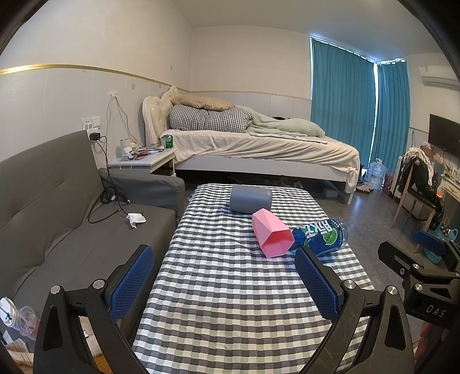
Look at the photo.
If the pink cup were shoved straight toward the white tissue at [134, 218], which way would it slide in the camera's view, right or left?

left

Taking max over x of the image's centre point and the white tissue, which would be picked, the centre or the object?

the centre

